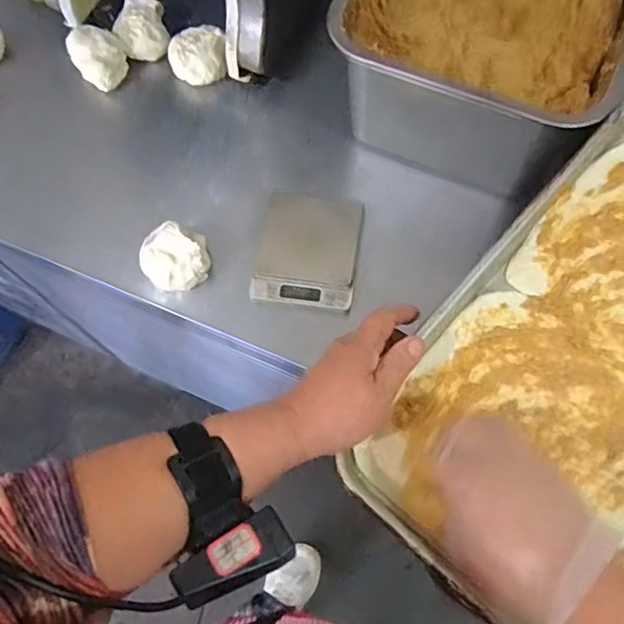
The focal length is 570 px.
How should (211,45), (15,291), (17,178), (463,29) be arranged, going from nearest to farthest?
(463,29), (211,45), (17,178), (15,291)

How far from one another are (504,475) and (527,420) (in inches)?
3.63

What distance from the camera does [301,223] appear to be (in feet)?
1.999

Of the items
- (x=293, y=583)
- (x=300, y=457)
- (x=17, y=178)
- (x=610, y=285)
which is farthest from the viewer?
(x=293, y=583)

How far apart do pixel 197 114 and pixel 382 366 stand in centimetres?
45.9

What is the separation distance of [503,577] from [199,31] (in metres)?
0.646

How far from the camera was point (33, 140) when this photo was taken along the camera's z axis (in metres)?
0.792

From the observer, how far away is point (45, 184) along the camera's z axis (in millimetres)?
839

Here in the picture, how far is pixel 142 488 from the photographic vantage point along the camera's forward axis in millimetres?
318

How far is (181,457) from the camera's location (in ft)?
1.097

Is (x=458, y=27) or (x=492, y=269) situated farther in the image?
(x=458, y=27)

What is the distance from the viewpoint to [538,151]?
56.1 centimetres

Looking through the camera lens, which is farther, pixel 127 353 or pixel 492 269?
pixel 127 353

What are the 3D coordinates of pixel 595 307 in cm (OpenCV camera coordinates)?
(21.6, -0.3, 44.0)

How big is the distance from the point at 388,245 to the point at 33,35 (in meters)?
0.562

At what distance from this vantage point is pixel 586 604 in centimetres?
28.0

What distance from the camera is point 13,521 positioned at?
0.932ft

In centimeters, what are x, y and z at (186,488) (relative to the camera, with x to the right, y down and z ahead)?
(-7.3, 10.2, 32.9)

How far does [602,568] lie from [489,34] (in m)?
0.519

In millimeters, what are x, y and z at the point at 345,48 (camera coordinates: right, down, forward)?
(31, -242, 541)

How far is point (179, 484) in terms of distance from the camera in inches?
12.96

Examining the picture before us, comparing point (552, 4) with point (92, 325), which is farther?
point (92, 325)

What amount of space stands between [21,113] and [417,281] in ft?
1.845
